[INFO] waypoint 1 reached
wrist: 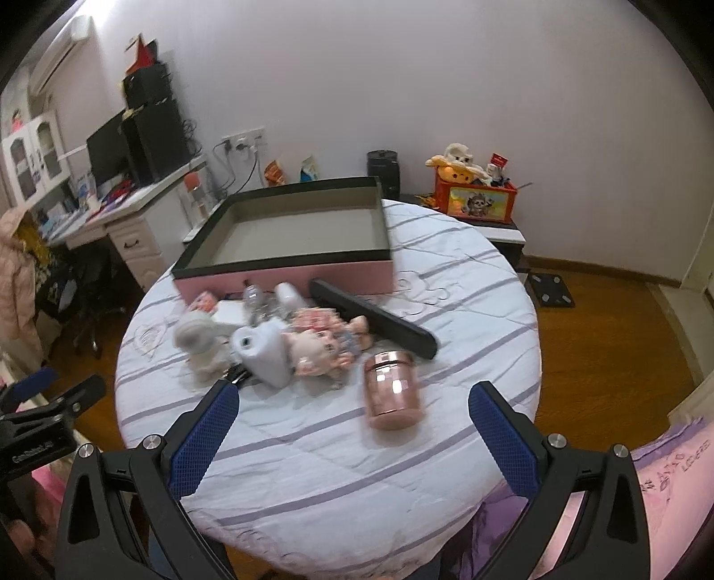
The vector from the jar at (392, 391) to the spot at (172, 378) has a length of 239 millimetres.
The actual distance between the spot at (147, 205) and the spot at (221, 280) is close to 945 millimetres.
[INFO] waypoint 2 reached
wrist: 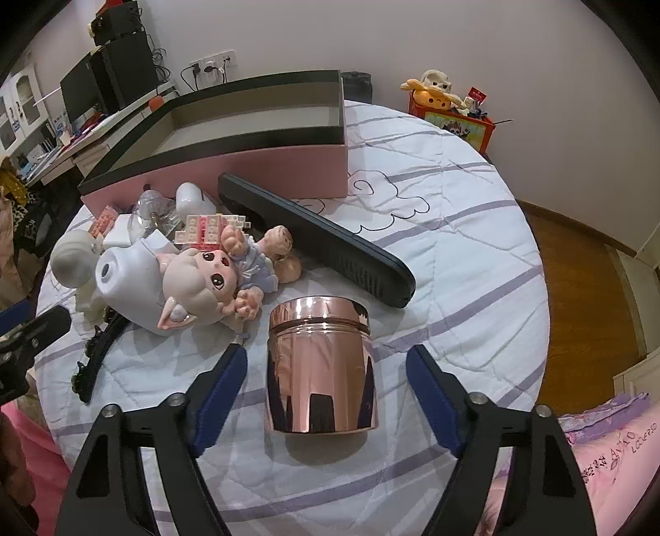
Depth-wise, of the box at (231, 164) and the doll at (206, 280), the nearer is the doll.
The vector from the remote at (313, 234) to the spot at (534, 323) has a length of 152 millimetres.
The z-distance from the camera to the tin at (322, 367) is 87 millimetres.
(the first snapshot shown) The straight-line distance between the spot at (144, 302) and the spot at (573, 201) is 1765 millimetres.
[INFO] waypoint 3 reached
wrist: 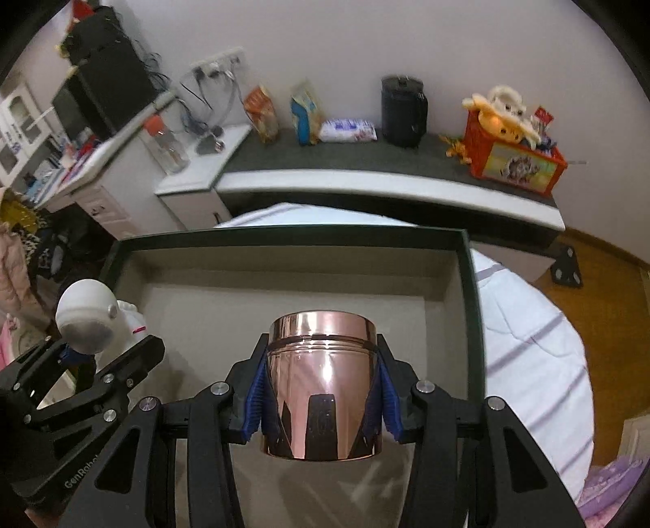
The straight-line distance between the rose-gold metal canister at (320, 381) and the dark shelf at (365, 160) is 727 millimetres.
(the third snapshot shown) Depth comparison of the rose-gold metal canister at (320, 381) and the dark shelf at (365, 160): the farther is the dark shelf.
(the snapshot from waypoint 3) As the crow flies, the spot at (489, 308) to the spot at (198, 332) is 216 millimetres.
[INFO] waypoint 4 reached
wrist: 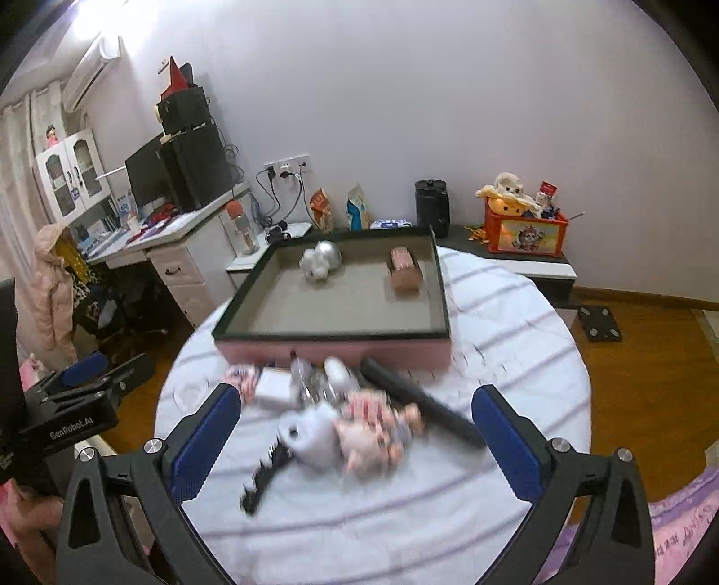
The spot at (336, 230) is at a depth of 1338 millimetres.
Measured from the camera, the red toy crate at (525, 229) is 865 millimetres away.
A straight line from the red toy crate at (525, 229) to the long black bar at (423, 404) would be 942 millimetres long.
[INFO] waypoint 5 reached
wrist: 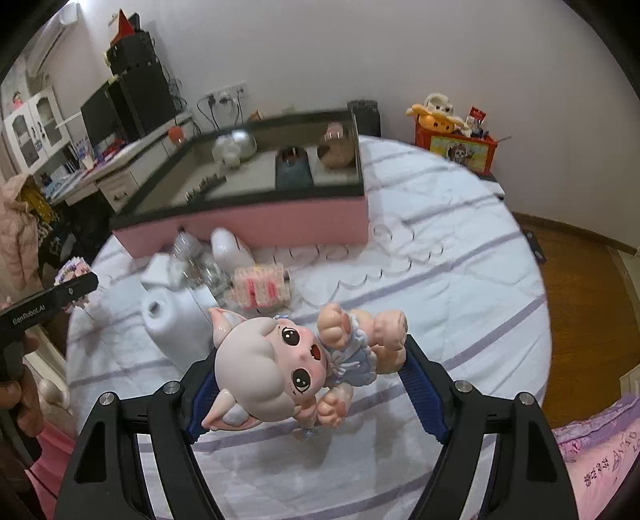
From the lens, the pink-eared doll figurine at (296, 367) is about 78 millimetres away.
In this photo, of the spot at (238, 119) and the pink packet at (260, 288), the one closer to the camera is the pink packet at (260, 288).
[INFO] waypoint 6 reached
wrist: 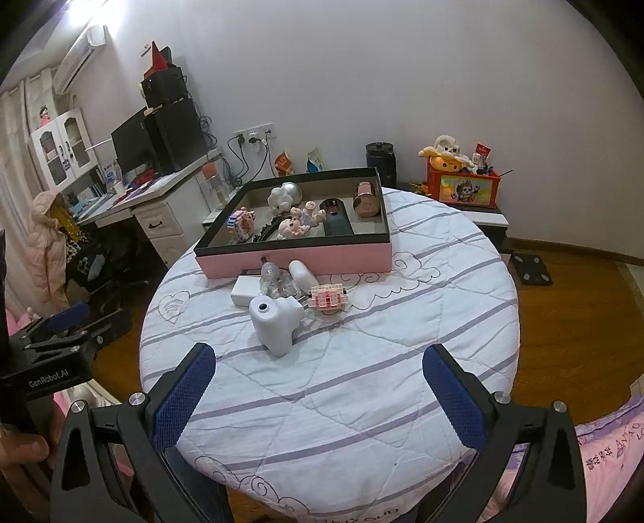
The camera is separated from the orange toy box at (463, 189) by 901 millimetres.
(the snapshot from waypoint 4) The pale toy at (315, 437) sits 209 millimetres from the camera.
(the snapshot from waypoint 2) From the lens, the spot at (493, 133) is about 873 millimetres away.
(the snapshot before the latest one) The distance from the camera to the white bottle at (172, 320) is 128 millimetres.
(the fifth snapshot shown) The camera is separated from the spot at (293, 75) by 836 millimetres.
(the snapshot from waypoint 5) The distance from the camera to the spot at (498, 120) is 748 millimetres.
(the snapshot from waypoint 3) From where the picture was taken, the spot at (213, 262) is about 183 millimetres away.
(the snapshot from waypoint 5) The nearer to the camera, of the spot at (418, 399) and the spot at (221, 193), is the spot at (418, 399).
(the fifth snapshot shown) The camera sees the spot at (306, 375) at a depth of 79 millimetres.
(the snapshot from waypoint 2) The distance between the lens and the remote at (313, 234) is 127 millimetres.
